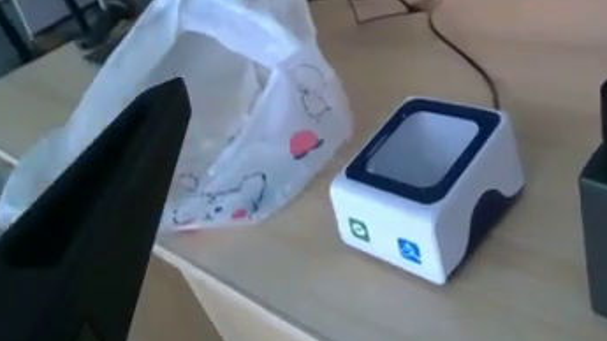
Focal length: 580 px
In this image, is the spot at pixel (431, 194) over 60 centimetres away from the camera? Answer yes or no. No
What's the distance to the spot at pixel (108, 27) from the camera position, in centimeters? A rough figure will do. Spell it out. Ninety-eight centimetres
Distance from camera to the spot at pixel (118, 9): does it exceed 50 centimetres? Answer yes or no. Yes
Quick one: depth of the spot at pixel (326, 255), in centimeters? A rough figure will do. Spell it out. Forty-five centimetres
